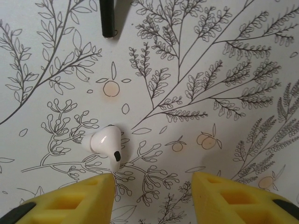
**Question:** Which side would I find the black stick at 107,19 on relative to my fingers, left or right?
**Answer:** Easy: left.

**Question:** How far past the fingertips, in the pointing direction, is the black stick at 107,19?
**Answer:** About 0.8 inches along the axis.

